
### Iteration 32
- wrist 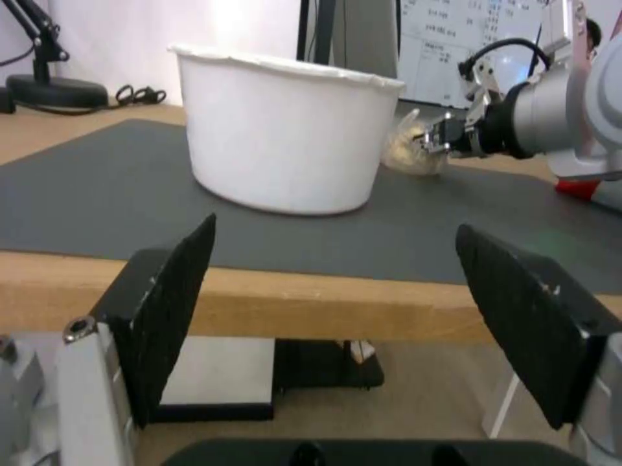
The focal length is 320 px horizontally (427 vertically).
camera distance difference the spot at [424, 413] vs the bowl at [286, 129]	96 cm
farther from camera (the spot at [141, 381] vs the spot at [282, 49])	The spot at [282, 49]
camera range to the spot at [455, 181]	51 cm

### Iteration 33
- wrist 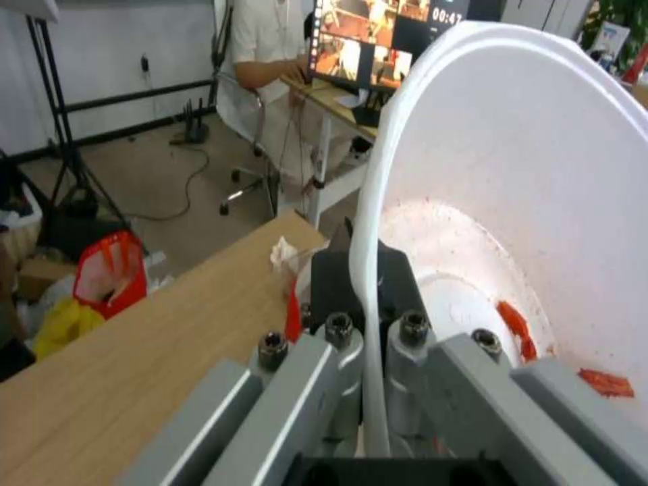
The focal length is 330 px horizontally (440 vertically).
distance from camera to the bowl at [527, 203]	22 cm
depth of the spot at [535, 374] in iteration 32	9 cm
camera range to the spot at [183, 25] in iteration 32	74 cm
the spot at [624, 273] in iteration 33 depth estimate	19 cm
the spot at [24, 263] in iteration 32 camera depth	19 cm
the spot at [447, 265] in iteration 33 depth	21 cm
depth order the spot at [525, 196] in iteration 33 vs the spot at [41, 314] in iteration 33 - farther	The spot at [41, 314] in iteration 33
